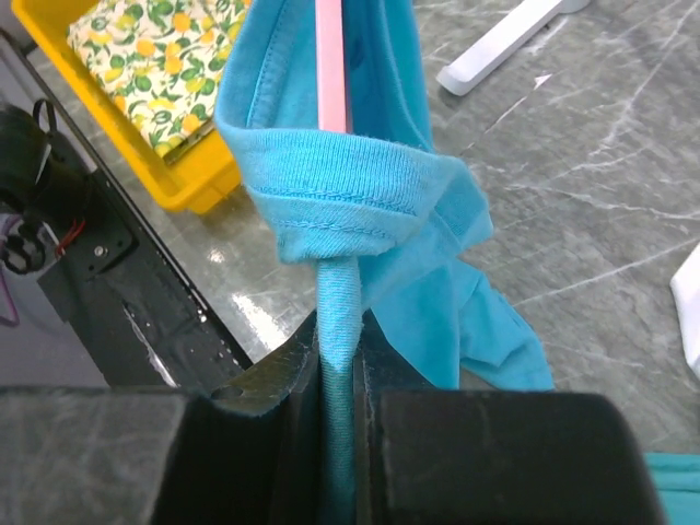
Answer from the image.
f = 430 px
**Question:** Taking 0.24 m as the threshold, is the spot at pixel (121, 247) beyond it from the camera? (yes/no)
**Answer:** Yes

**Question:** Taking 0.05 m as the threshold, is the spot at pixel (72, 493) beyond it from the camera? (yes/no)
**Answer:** No

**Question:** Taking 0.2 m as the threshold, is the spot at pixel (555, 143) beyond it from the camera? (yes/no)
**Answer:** Yes

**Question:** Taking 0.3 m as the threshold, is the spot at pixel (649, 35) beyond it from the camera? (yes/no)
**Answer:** Yes

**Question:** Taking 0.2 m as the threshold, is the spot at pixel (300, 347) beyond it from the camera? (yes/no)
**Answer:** No

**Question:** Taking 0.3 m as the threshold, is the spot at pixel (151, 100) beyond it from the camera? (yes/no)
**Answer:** Yes

